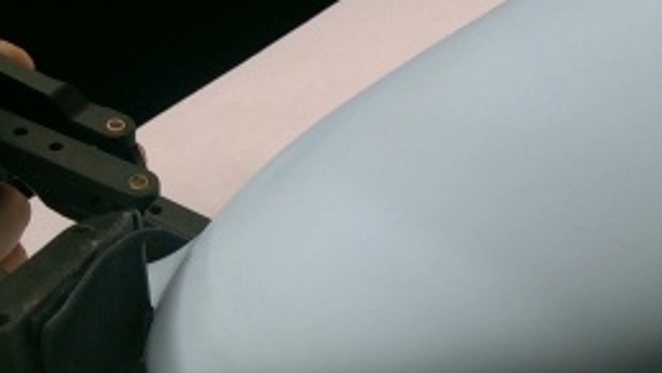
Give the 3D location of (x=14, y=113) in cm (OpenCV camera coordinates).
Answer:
(-8.7, -2.0, 15.4)

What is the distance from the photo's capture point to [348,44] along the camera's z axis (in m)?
0.429

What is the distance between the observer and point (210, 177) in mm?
343

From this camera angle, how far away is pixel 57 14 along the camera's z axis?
0.972 m

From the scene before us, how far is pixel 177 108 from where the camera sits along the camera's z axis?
0.460 m

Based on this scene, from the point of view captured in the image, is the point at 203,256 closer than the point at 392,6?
Yes

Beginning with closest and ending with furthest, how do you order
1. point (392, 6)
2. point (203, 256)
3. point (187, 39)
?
point (203, 256) < point (392, 6) < point (187, 39)

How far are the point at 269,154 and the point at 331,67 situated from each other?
0.102 metres

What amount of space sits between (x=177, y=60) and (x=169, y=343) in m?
1.054

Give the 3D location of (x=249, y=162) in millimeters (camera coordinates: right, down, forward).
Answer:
(-49, -14, 340)

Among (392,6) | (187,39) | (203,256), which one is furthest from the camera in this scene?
(187,39)

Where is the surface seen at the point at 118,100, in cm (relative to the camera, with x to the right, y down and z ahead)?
(-40.5, -16.3, 107.5)

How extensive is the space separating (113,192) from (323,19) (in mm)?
390

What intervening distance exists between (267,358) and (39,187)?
9.7cm

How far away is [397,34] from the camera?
408 millimetres

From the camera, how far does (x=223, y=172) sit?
343mm

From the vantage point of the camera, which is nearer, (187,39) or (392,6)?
(392,6)

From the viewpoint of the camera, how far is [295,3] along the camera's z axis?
3.659 ft

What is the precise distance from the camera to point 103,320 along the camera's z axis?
79 mm

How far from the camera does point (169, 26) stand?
1055 mm

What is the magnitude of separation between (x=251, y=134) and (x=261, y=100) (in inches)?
1.80

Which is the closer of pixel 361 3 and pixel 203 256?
pixel 203 256

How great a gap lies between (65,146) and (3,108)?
0.087ft
